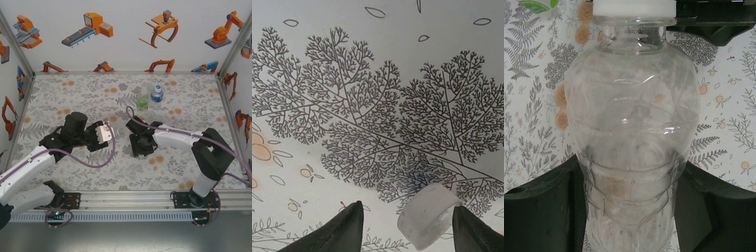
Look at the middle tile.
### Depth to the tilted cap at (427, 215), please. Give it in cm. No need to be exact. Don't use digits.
fourteen centimetres

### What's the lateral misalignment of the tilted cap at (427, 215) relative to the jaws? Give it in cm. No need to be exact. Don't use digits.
one centimetre right

